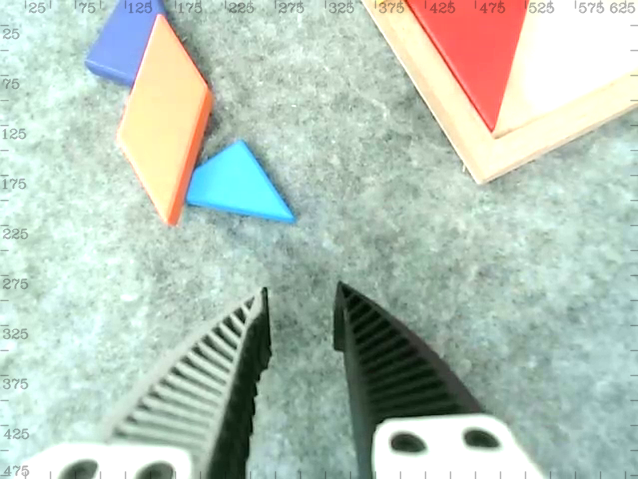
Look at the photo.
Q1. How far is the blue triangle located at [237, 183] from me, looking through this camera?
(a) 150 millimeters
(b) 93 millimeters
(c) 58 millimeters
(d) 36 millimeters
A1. (a) 150 millimeters

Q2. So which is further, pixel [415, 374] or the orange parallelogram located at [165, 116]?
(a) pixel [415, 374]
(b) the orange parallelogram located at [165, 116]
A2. (b) the orange parallelogram located at [165, 116]

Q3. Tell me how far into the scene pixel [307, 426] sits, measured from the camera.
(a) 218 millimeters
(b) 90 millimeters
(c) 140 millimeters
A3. (c) 140 millimeters

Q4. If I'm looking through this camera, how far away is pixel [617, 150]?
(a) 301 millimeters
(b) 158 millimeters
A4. (b) 158 millimeters

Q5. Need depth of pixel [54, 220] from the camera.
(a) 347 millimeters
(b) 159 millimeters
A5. (b) 159 millimeters

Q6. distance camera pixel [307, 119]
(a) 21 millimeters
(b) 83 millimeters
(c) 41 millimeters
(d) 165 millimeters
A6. (d) 165 millimeters

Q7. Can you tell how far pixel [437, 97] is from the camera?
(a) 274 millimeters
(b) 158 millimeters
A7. (b) 158 millimeters

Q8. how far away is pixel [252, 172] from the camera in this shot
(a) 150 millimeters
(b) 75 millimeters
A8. (a) 150 millimeters

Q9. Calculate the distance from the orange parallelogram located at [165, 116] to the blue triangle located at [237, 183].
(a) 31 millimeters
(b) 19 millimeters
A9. (a) 31 millimeters

